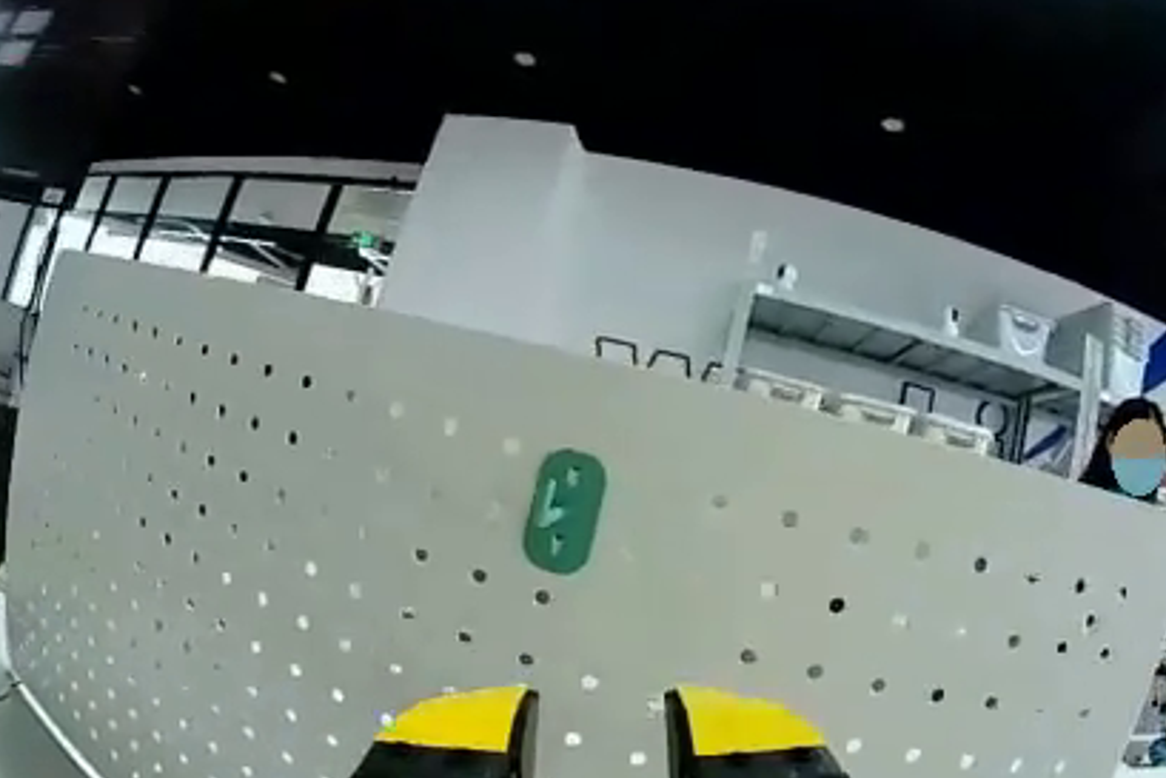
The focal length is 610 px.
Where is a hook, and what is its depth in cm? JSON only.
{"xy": [563, 508], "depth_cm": 21.5}
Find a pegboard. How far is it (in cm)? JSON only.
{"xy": [272, 562], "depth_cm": 24.1}
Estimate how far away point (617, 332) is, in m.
2.726
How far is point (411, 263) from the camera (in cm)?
281.4
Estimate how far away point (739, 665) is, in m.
0.196
